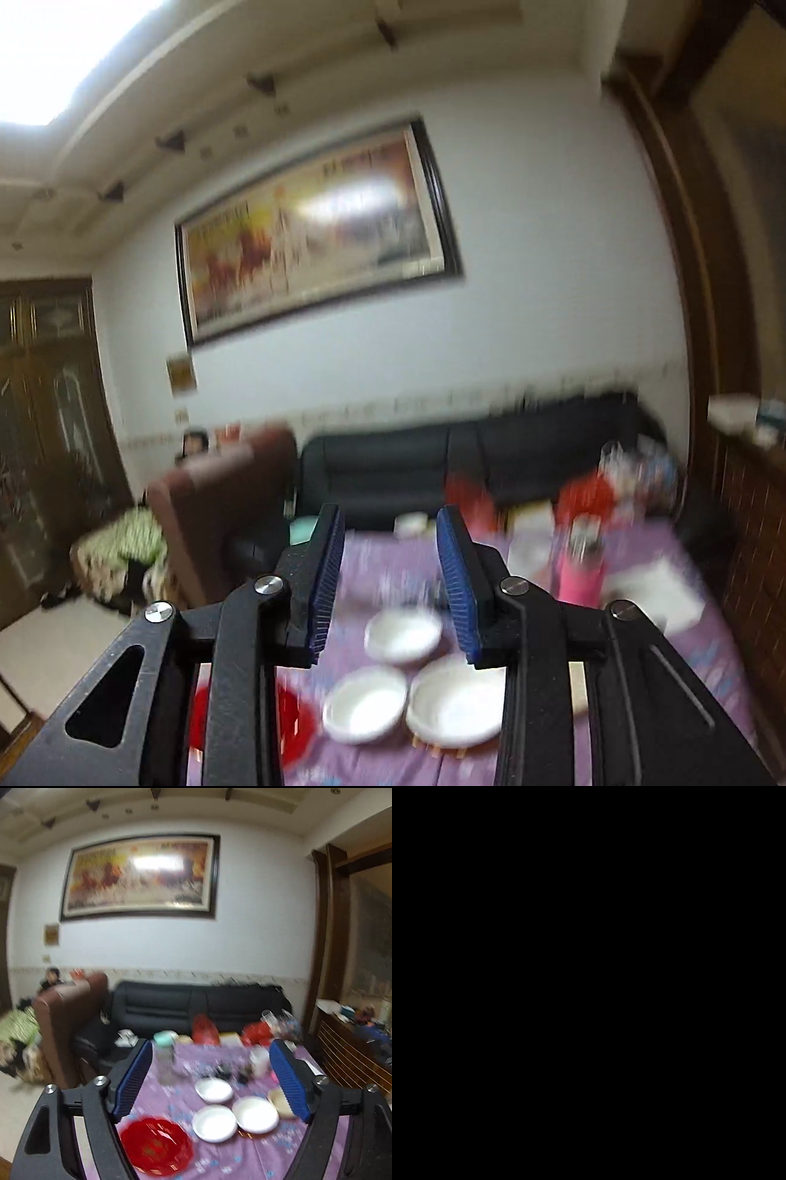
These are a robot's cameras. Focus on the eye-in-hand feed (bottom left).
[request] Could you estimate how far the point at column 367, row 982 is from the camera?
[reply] approx. 1.1 m
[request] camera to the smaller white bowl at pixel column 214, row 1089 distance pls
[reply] approx. 0.7 m
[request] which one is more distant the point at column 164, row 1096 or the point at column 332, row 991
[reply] the point at column 332, row 991
